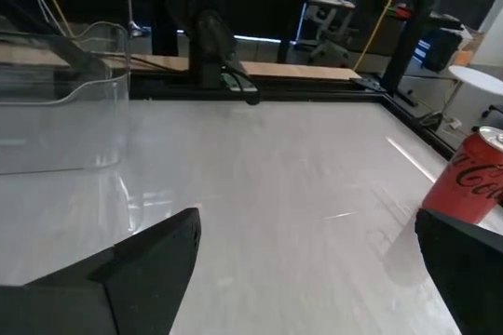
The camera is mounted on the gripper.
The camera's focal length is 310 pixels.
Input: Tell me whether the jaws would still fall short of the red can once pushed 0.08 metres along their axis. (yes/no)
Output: Yes.
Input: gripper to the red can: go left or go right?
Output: Right.
